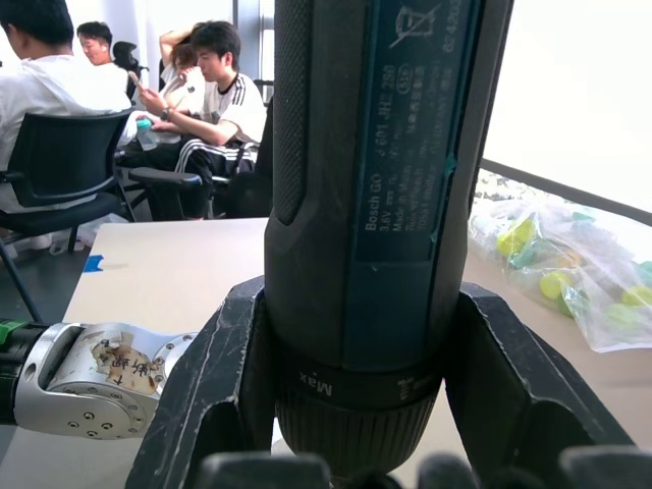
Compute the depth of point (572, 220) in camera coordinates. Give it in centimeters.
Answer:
Approximately 59.7 cm
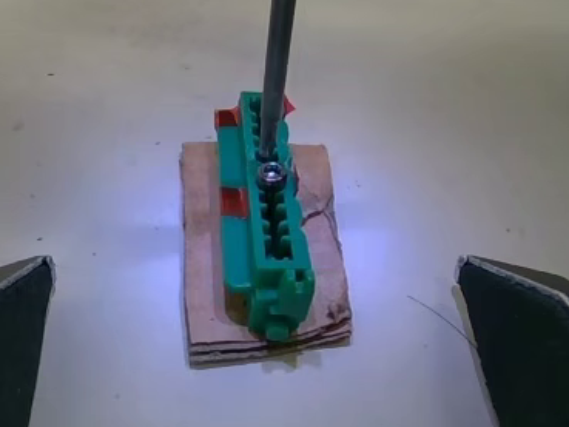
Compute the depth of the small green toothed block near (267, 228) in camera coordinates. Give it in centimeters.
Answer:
Approximately 9.5 cm
